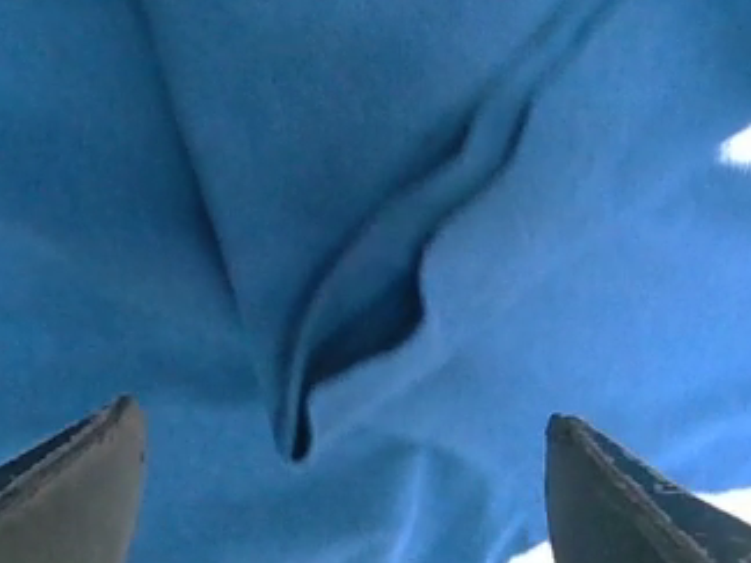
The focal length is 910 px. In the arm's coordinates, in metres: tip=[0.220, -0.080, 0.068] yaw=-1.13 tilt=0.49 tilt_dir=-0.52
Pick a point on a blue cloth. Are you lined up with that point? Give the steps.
Blue cloth: at (290, 103)
Spot straight below the gripper: (249, 272)
Offset right in the picture ~ 0.011 m
Offset up in the picture ~ 0.035 m
Picture right, in the arm's axes = (cos(yaw), sin(yaw)) = (cos(-1.13), sin(-1.13)) = (0.427, -0.904)
Picture up, in the arm's axes = (-sin(yaw), cos(yaw)) = (0.904, 0.427)
Move = offset right * picture right + offset up * picture up = 0.011 * (0.427, -0.904) + 0.035 * (0.904, 0.427) = (0.036, 0.005) m
Target = tip + move = (0.220, -0.080) + (0.036, 0.005) = (0.256, -0.075) m
Length of the move = sqrt(0.036**2 + 0.005**2) = 0.036 m
Lined up (within 0.02 m)? 0.036 >= 0.02, so no
